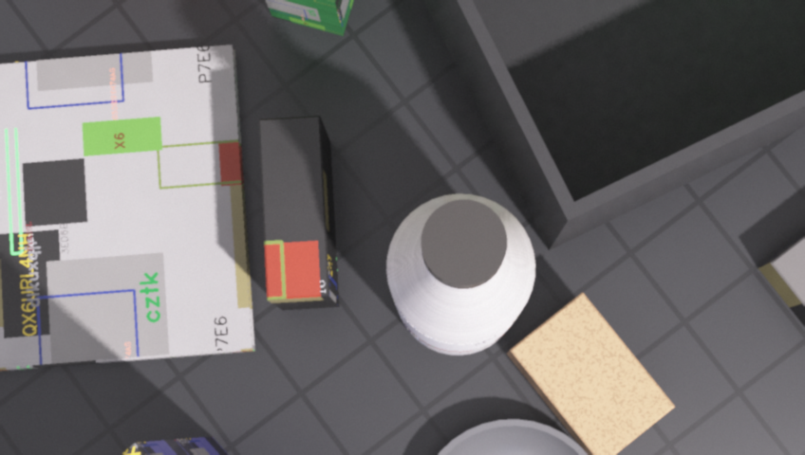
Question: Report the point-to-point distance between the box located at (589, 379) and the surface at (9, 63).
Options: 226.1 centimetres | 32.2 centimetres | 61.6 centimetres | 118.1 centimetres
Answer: 32.2 centimetres

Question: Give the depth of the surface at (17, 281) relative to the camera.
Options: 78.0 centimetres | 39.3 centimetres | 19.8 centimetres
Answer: 78.0 centimetres

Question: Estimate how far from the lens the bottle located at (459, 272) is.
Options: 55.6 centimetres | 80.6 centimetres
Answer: 55.6 centimetres

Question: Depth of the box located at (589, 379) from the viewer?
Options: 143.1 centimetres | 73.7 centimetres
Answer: 73.7 centimetres

